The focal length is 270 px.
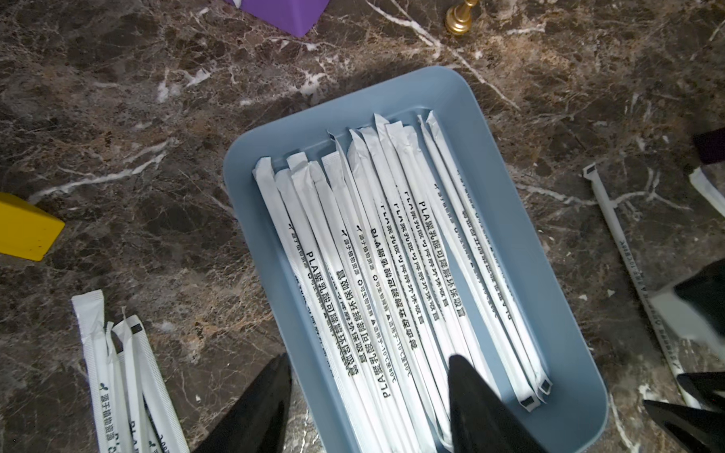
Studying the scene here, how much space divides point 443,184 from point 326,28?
166 millimetres

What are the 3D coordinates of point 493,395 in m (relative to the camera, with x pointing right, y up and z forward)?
(0.035, -0.043, 0.075)

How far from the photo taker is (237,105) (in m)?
0.219

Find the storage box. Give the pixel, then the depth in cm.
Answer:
(506, 196), 20.4 cm

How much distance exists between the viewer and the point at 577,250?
0.245 meters

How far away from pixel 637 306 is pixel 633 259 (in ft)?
0.128

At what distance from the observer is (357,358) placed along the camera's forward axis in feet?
0.666

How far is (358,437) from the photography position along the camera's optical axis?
19.5 centimetres

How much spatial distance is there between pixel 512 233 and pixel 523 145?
8.9 cm

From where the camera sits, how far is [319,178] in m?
0.209

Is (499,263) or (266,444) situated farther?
(499,263)

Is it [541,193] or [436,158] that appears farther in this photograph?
[541,193]

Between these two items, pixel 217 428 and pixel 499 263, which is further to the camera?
pixel 499 263

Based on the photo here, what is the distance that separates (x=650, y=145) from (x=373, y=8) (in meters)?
0.300

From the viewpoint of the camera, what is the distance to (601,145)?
25.9cm

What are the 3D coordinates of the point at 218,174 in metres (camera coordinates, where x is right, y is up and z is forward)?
(-0.113, 0.039, 0.212)

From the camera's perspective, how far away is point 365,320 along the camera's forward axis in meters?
0.206

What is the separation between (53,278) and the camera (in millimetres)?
191
